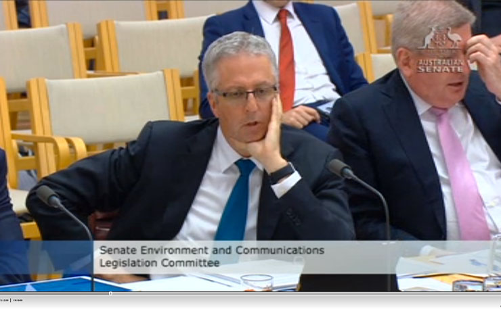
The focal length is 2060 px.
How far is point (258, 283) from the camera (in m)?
3.557
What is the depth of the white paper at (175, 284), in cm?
367.4
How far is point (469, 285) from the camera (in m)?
3.619
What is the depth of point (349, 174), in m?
4.070
